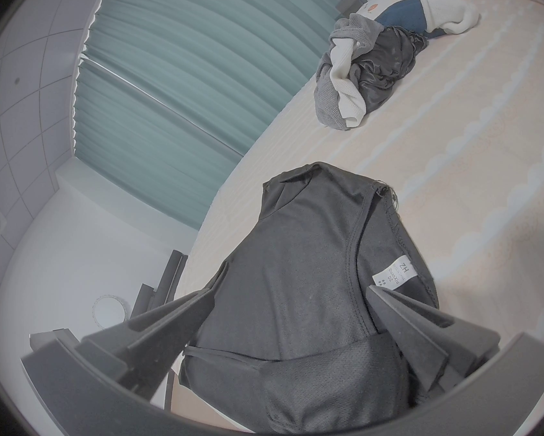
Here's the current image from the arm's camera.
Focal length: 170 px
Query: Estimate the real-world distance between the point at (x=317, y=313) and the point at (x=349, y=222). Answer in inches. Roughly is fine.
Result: 4 inches.
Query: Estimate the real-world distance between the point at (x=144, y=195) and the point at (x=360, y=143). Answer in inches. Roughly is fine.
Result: 109 inches.
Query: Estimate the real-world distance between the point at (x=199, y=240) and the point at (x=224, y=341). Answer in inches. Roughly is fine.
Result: 37 inches.
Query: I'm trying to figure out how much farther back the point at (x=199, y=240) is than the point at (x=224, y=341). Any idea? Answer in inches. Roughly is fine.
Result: 33 inches.
